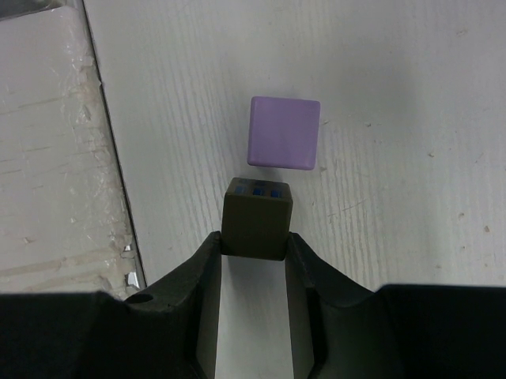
The real-world width of the purple cube is close to 29 millimetres.
The purple cube is at a depth of 132 millimetres.
